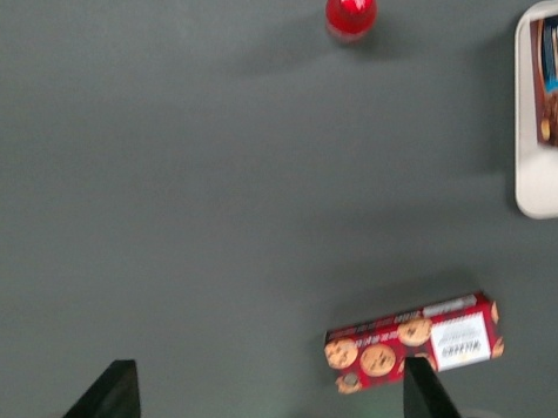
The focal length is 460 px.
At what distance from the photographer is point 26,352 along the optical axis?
62.0 centimetres

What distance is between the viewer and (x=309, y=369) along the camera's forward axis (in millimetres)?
612

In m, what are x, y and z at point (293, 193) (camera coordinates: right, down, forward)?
(0.018, -0.019, 0.552)

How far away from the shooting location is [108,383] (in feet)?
0.439

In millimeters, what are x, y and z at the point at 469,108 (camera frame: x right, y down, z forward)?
(224, -118, 525)

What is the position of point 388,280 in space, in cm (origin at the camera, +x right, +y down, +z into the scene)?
(13.9, 9.0, 57.2)

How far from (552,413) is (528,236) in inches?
10.37

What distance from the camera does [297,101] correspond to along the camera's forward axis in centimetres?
52.5

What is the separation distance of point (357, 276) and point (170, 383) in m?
0.295

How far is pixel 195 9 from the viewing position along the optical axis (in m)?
0.505

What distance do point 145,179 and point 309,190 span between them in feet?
0.648

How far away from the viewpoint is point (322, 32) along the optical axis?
0.497 metres

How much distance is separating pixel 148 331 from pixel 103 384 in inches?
19.66

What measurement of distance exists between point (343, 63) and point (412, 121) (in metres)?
0.105

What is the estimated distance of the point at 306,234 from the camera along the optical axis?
22.33 inches

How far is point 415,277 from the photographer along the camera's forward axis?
1.871 feet

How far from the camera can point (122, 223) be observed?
0.571 meters

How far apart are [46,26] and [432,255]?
1.708 feet
